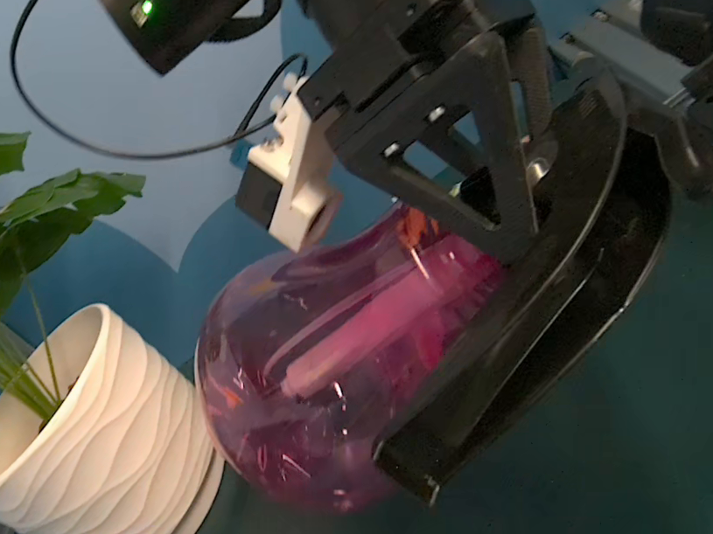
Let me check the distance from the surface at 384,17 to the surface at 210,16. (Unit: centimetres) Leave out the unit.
7.9

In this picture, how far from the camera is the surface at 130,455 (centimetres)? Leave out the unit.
42.2

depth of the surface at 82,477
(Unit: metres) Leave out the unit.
0.402

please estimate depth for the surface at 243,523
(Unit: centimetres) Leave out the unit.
45.2

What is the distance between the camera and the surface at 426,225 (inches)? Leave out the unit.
10.2

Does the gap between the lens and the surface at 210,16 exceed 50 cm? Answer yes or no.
no

